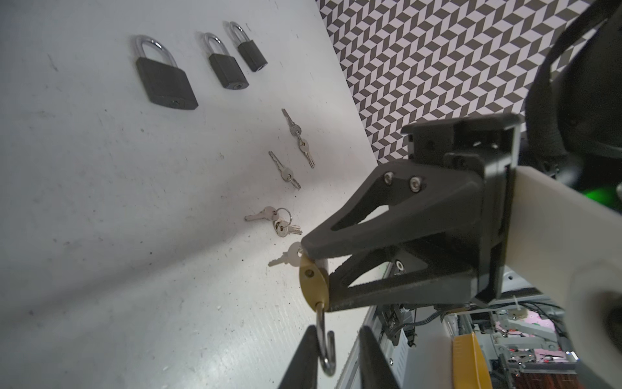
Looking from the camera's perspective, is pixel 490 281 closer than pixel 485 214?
No

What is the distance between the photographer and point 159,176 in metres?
0.150

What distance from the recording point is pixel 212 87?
21.3 cm

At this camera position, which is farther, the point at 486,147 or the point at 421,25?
the point at 421,25

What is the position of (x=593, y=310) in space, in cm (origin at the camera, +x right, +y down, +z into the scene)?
(7.7, 2.7, 6.5)

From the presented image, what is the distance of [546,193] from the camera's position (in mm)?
87

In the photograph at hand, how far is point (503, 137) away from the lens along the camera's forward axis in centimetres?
9.6

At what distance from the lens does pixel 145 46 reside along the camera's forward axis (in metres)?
0.171

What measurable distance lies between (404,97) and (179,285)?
0.671m

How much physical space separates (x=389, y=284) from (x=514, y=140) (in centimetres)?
8.1

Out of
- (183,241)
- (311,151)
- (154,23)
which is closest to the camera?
(183,241)

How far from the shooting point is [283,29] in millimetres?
381

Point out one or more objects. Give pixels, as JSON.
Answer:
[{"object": "silver key", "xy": [288, 258]}]

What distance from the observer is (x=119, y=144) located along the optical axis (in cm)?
13.8

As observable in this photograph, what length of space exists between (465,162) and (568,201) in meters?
0.037

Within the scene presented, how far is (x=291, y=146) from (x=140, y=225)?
7.77 inches

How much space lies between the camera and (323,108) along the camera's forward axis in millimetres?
427

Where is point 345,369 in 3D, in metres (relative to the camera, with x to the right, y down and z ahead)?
(0.009, 0.165, 0.248)
